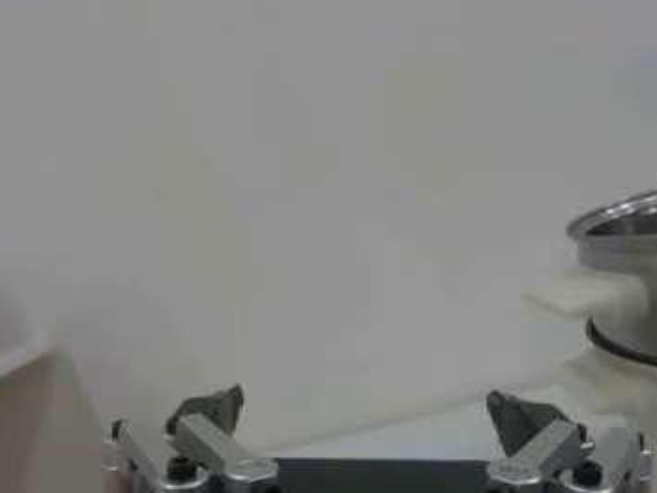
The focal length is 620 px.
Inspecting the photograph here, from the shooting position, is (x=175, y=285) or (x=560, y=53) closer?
(x=560, y=53)

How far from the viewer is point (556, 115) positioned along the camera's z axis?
709mm

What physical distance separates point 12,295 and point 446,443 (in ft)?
1.86

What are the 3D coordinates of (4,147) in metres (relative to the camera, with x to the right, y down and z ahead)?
(-0.400, -0.122, 0.768)

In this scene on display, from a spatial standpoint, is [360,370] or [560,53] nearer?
[560,53]

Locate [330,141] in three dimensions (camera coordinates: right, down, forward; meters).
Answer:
(0.003, -0.124, 0.735)

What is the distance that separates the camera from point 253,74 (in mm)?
731

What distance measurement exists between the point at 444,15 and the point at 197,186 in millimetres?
353

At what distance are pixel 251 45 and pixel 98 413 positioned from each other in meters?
0.50

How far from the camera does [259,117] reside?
0.74 m

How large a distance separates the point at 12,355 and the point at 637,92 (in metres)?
0.80

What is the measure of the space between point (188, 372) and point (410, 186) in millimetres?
363

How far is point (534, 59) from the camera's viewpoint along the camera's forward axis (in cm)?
70.3

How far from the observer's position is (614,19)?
69.0cm

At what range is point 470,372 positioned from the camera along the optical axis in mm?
756

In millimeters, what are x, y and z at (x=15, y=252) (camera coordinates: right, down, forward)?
(-394, 7, 783)

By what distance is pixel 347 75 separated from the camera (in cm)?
72.3

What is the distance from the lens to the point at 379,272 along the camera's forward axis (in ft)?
2.46

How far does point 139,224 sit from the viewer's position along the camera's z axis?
0.77 m

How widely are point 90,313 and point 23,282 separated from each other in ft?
0.31
